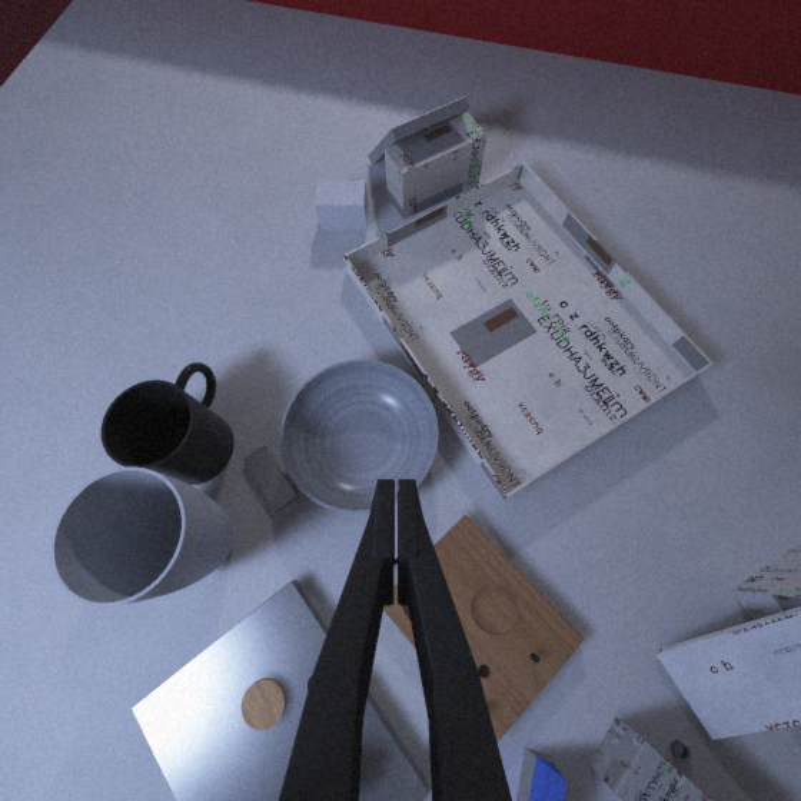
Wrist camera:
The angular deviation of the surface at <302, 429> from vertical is 46°.
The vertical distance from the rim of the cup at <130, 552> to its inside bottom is 13.1 centimetres.
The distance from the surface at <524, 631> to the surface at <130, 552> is 36.5 centimetres.
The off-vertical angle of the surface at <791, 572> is 0°.
